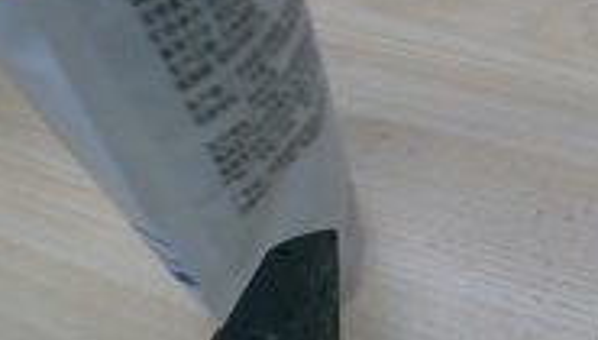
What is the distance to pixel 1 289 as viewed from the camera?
0.695 feet

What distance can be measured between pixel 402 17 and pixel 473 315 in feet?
0.41

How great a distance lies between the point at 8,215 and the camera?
0.23 m

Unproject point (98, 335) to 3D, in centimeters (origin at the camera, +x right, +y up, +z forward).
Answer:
(-5.1, -4.4, 19.2)

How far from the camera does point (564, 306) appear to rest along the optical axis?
6.36 inches

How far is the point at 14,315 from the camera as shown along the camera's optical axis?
20.4 centimetres

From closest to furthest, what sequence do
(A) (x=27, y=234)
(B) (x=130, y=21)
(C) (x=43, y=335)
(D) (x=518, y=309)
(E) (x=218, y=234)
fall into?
(B) (x=130, y=21), (E) (x=218, y=234), (D) (x=518, y=309), (C) (x=43, y=335), (A) (x=27, y=234)

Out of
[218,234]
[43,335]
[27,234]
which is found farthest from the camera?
[27,234]

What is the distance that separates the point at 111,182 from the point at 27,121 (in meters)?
0.15

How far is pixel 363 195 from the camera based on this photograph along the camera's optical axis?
0.664 ft

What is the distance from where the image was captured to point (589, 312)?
15.9cm

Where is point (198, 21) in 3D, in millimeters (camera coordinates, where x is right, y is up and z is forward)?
(-14, 22, 112)

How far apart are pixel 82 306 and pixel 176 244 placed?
80mm

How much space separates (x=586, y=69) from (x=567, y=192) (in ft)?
0.17

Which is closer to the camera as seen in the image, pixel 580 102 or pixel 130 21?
pixel 130 21

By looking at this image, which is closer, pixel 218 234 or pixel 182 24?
pixel 182 24

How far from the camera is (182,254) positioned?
135 millimetres

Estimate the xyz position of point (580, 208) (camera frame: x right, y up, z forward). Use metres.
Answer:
(0.076, -0.010, 0.180)

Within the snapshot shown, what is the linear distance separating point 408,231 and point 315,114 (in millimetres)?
58

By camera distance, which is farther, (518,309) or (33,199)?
(33,199)

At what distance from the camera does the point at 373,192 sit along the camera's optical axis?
0.663 ft

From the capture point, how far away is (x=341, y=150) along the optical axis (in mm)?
167
